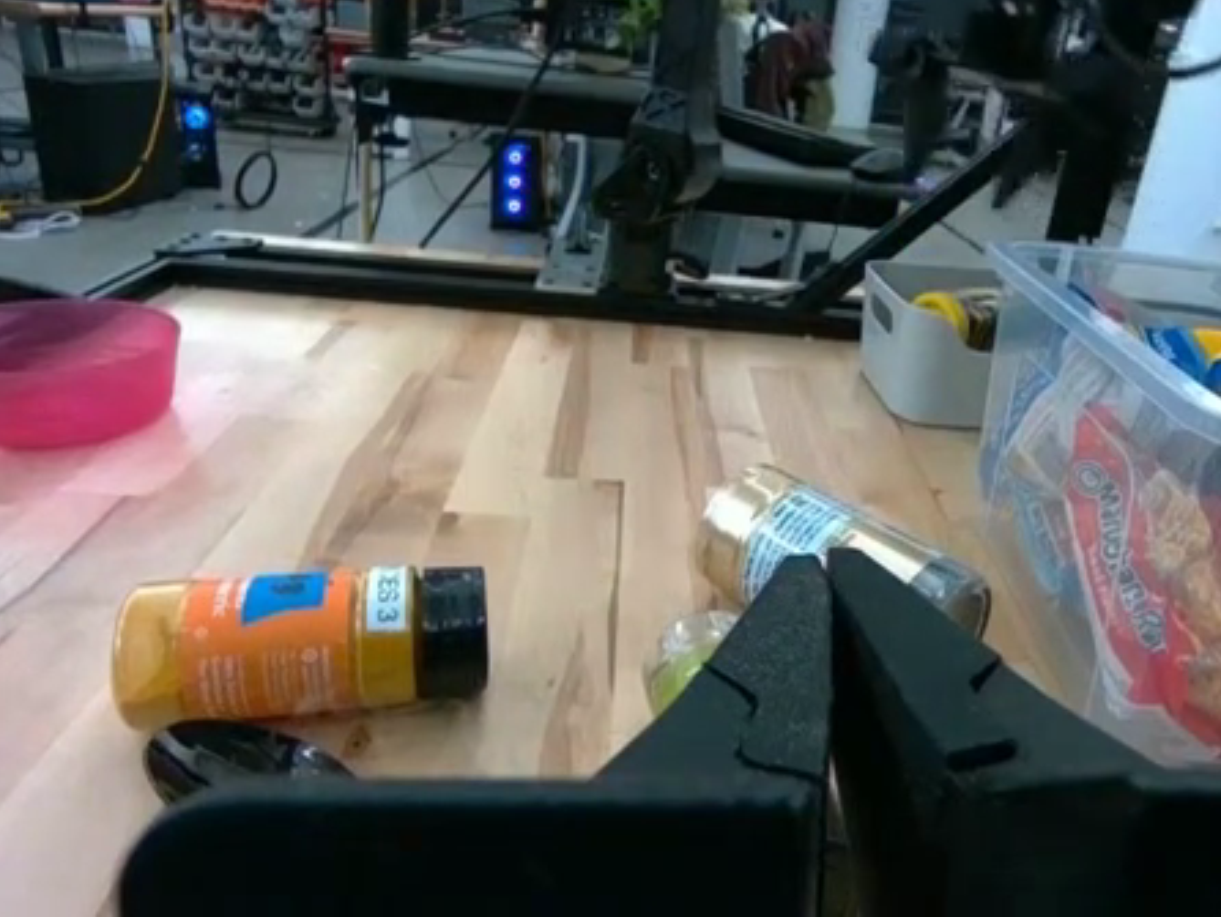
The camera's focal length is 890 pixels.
What's the minimum gripper opening that fits around the orange bottle seen at <299, 636>?
[A] 0.05 m [B] 0.07 m [C] 0.03 m [D] 0.11 m
[A] 0.05 m
